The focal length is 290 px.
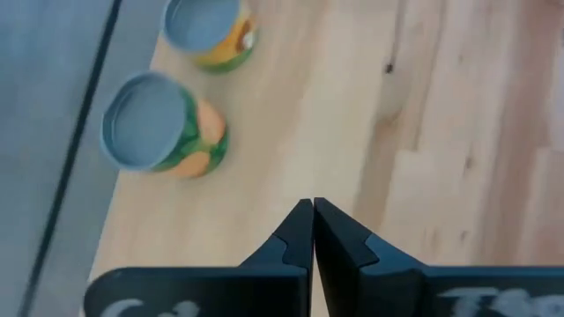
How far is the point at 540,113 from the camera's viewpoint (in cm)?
28.7

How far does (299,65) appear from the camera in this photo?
0.212 metres

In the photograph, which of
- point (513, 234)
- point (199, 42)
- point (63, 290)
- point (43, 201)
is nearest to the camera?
point (199, 42)

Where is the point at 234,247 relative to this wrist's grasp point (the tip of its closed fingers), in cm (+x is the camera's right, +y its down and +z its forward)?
(-4.7, 4.4, 9.9)

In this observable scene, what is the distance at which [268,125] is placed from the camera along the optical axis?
21.3cm

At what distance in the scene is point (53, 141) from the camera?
149.6 centimetres

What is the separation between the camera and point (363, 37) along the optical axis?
20.0cm

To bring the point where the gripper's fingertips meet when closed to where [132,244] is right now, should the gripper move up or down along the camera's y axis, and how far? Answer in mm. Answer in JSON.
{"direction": "down", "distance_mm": 50}

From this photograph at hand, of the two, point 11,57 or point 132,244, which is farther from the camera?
point 11,57

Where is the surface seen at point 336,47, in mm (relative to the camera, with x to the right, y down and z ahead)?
(37, -82, 205)

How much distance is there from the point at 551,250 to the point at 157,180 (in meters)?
0.368

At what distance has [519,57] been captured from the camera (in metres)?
0.299

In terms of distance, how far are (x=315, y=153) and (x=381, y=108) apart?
17.4 cm

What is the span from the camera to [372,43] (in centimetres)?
19.8

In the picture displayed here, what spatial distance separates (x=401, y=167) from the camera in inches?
12.60

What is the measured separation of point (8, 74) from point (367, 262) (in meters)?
2.390

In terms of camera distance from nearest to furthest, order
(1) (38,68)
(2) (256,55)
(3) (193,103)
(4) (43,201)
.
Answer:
1. (3) (193,103)
2. (2) (256,55)
3. (4) (43,201)
4. (1) (38,68)

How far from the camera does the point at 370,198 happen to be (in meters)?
0.326

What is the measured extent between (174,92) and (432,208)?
27.8cm

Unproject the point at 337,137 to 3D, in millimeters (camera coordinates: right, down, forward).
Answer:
(36, -16, 197)

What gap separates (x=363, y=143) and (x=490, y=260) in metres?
0.210

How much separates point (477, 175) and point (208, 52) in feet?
0.946

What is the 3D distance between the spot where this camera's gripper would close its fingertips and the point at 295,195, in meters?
0.091

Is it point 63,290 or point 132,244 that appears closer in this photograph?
point 132,244

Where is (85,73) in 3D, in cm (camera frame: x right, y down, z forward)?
(-106.6, -47.0, 151.2)

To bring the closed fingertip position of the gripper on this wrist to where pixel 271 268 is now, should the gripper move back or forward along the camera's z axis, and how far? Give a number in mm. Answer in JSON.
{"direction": "back", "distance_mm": 73}

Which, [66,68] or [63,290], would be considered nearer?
[63,290]
